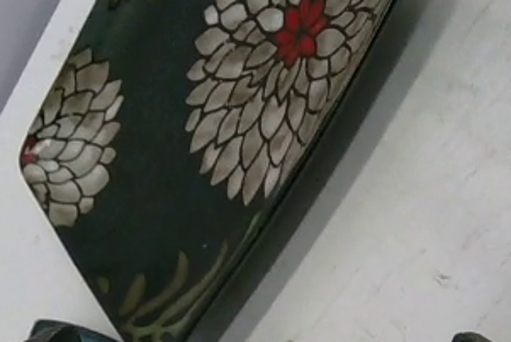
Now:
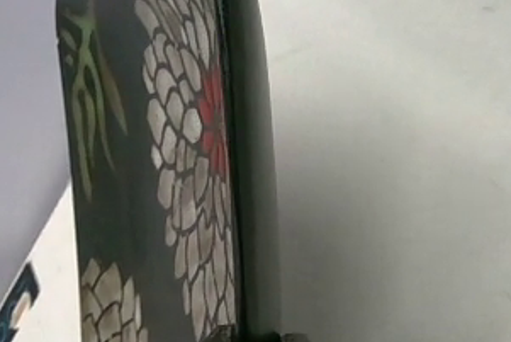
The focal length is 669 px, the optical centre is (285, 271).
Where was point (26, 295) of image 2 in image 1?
out of view
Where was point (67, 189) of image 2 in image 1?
out of view
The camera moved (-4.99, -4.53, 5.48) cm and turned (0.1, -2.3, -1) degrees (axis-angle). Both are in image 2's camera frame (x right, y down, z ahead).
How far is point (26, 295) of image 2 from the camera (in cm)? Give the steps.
Same point in image 1: out of view, so can't triangulate
Depth by eye: about 43.5 cm
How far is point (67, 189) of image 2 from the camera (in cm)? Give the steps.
Same point in image 1: out of view, so can't triangulate
Depth by eye: about 42.7 cm
